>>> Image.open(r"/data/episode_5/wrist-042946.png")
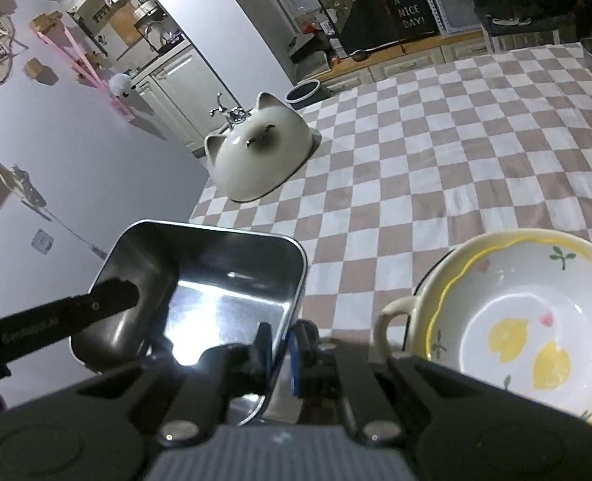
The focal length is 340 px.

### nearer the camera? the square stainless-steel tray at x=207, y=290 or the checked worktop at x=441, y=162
Comparing how far the square stainless-steel tray at x=207, y=290 and the checked worktop at x=441, y=162 are from the camera, the nearer is the square stainless-steel tray.

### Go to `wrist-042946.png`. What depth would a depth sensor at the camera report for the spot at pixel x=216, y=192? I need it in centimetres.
From the lens, the spot at pixel x=216, y=192 is about 61.1 cm away.

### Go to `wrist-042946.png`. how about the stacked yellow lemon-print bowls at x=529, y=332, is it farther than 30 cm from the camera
no

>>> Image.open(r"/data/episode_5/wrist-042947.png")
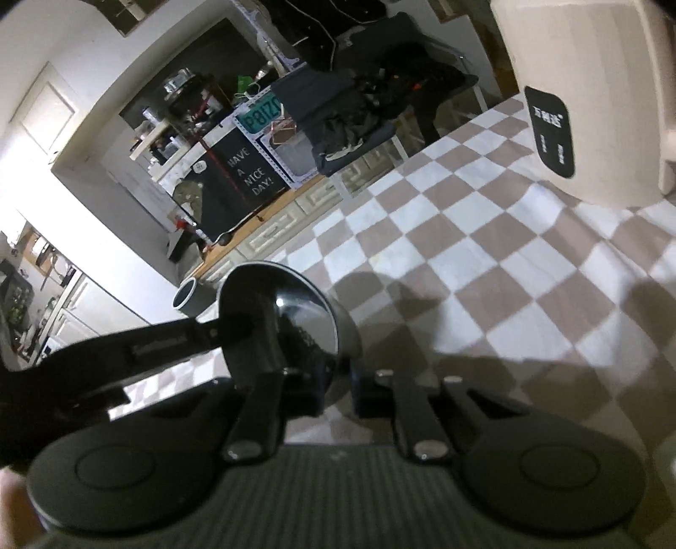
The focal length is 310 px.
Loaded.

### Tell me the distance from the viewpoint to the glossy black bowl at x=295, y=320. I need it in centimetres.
The distance between the camera and the glossy black bowl at x=295, y=320 comes out to 21.4 cm.

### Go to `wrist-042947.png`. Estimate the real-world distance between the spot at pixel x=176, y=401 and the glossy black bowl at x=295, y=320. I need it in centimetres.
The straight-line distance between the spot at pixel x=176, y=401 and the glossy black bowl at x=295, y=320 is 14.4 cm.

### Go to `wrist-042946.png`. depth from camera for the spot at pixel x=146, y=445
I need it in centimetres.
Along the camera's viewing axis, the spot at pixel x=146, y=445 is 4.7 cm out.

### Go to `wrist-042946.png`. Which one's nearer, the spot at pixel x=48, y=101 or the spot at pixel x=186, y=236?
Out of the spot at pixel x=48, y=101 and the spot at pixel x=186, y=236, closest to the camera is the spot at pixel x=186, y=236.

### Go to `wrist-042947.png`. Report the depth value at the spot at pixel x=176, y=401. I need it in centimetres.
The scene depth at the spot at pixel x=176, y=401 is 7.1 cm.

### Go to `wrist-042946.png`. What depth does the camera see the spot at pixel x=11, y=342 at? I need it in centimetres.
In camera coordinates, the spot at pixel x=11, y=342 has a depth of 10.3 cm.

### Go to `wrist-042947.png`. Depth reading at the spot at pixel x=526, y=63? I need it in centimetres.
The distance from the camera to the spot at pixel x=526, y=63 is 13.8 cm.

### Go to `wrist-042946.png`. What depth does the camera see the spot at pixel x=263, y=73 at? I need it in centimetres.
Measured from the camera, the spot at pixel x=263, y=73 is 206.4 cm away.

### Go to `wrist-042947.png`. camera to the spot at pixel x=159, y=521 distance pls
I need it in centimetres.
The distance between the lens and the spot at pixel x=159, y=521 is 3.2 cm.

